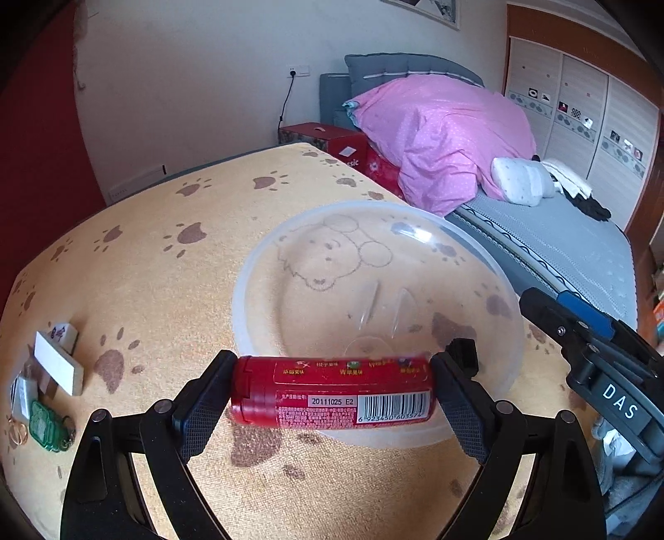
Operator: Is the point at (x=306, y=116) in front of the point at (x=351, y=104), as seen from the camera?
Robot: No.
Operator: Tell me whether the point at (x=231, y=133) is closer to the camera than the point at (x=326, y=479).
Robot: No.
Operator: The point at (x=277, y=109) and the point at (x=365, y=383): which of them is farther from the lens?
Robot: The point at (x=277, y=109).
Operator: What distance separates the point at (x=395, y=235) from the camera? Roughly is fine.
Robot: Approx. 27 centimetres.
